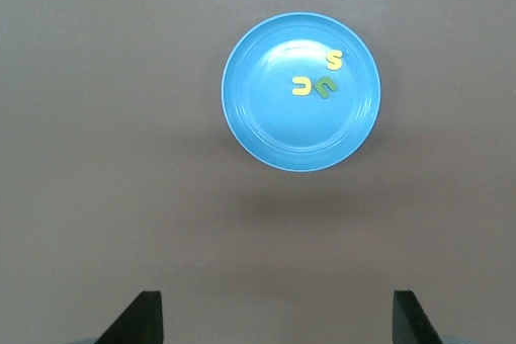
From what the wrist cam shows, up or down to be dead-on the blue plate at 261,121? Answer in a sentence. Answer: Judging by the wrist camera, the tool tip reaches alignment with the blue plate at 261,121 by moving up.
Is the blue plate at 261,121 still farther away than 60 centimetres along the line the tool tip is pointing? True or false? Answer: False
From the wrist camera view, is the blue plate at 261,121 on the gripper's left side? True or false? Answer: True
